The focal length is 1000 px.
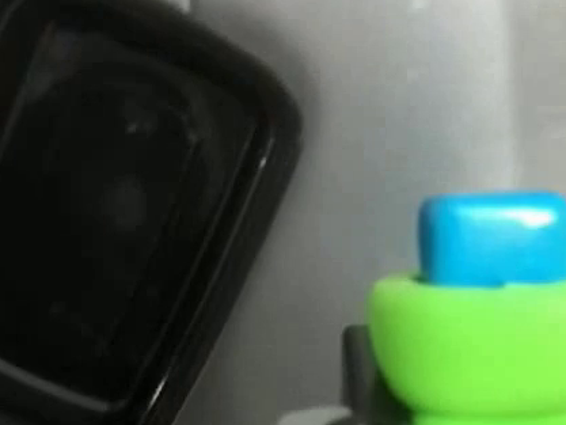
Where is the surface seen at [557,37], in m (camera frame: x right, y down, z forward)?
(0.116, -0.074, 0.426)

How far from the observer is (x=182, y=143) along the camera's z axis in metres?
0.45

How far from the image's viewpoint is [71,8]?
42.7cm

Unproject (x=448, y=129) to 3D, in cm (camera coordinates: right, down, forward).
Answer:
(7.3, -3.6, 44.3)

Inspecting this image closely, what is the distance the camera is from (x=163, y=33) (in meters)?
0.42

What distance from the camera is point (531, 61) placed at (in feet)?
1.41

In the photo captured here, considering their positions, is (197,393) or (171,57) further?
(197,393)

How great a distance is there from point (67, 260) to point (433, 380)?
353mm

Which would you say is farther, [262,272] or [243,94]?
[262,272]

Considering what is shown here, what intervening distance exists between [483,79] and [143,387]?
21.1 cm

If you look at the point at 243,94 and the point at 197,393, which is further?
the point at 197,393

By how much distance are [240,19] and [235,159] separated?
0.200ft

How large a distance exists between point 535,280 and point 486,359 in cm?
1.5

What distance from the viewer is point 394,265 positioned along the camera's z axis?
46.2 centimetres

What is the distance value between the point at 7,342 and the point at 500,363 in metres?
0.38

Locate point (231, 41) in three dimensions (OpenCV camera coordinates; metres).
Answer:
(-0.023, -0.075, 0.445)

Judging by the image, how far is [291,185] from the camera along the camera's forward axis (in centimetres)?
45.7

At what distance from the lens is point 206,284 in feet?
1.50

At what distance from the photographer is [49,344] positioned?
1.571 feet

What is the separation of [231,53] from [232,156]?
5.0 cm

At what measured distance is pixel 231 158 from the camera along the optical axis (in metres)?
0.45
